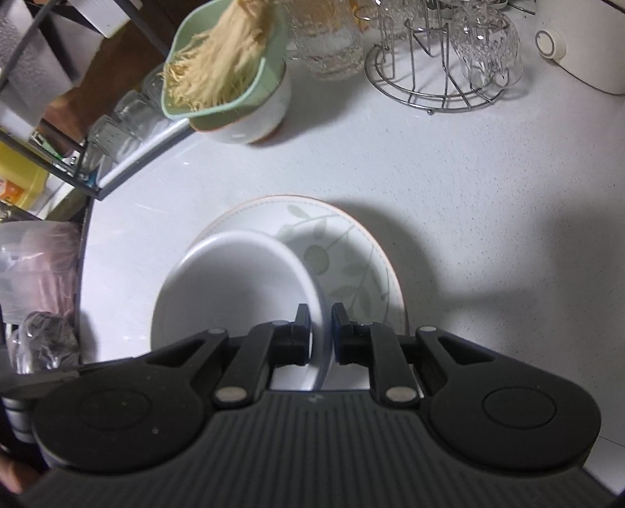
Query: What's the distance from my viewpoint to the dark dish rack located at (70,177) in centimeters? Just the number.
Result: 33.9
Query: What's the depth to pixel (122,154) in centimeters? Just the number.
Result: 39.5
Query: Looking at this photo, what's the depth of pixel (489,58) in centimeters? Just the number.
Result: 17.7
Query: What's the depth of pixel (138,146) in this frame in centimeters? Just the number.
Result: 39.3
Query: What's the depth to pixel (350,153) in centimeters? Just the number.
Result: 26.1
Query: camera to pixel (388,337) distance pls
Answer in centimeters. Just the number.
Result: 8.6
